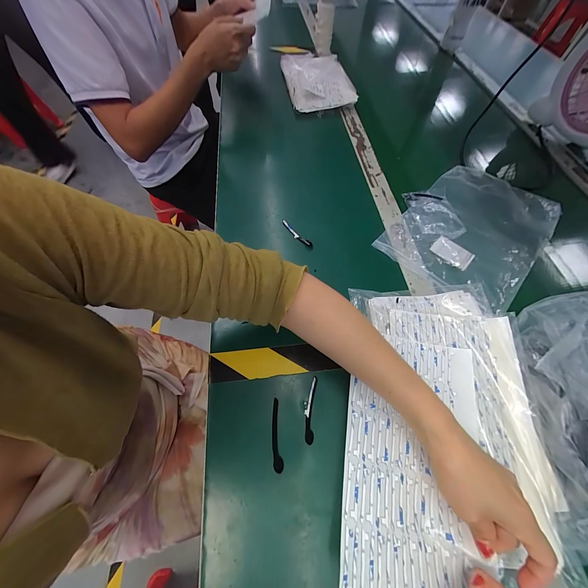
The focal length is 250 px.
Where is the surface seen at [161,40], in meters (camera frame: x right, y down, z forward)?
(-0.337, -0.644, 0.647)

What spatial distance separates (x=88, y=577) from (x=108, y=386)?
1.10 metres

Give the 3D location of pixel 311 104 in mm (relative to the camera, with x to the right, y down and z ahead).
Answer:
(47, -517, 695)

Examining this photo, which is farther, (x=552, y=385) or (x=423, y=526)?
(x=552, y=385)

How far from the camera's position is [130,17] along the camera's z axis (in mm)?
556

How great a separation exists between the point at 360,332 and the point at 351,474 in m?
0.14

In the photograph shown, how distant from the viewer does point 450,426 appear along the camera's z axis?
22.3 centimetres

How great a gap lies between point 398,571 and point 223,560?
0.16 meters

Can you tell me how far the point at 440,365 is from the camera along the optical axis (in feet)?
1.04

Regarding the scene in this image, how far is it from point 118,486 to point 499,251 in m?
0.70

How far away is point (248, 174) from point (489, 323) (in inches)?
31.32

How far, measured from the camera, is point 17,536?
0.552 ft

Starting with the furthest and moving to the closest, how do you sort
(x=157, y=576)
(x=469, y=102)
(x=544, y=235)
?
(x=469, y=102)
(x=157, y=576)
(x=544, y=235)

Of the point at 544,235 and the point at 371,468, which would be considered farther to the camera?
the point at 544,235

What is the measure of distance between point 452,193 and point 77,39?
76.0 centimetres

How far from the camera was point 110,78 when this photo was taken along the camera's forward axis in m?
0.52

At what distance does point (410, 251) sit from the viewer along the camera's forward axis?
43.2 centimetres

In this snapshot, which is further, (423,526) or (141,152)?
(141,152)

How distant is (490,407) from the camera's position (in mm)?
302

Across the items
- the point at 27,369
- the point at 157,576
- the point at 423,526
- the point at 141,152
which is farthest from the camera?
the point at 157,576

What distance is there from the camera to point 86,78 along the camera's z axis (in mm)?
494

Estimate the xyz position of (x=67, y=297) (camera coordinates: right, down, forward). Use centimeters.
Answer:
(-14.9, 0.3, 16.7)

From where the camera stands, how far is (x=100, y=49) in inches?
19.13
